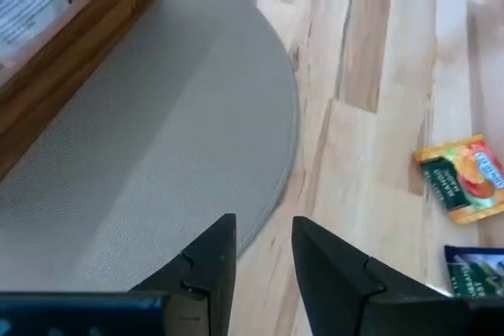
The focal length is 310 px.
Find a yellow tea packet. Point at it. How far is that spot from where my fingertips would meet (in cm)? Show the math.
Where the fingertips would meet: at (271, 232), depth: about 11.0 cm
Yellow tea packet: at (468, 178), depth: about 24.7 cm
Forward = object depth - fingertip depth = 24.7 - 11.0 = 13.7 cm
Right of the fingertips: about 17.0 cm
Down from the fingertips: about -1.8 cm
Straight-line distance = sqrt(forward^2 + right^2 + down^2) = sqrt(13.7^2 + 17.0^2 + (-1.8)^2) = 21.9 cm
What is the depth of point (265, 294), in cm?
19.1
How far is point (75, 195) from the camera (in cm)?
20.0
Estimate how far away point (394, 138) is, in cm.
25.8
